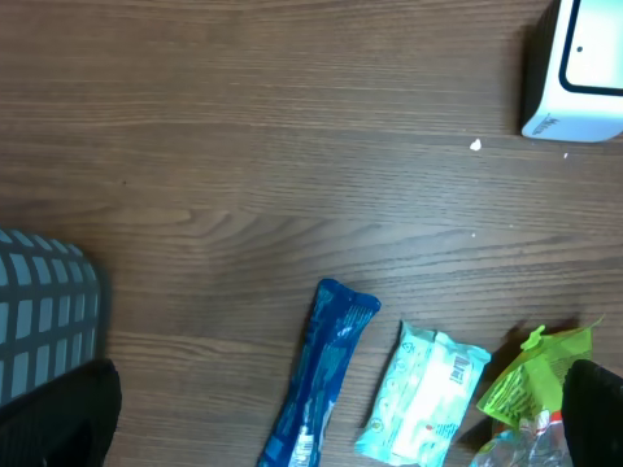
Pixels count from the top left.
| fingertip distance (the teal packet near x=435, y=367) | 12.0 inches |
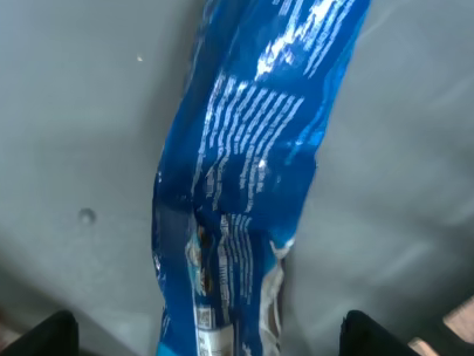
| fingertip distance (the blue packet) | 3.2 inches |
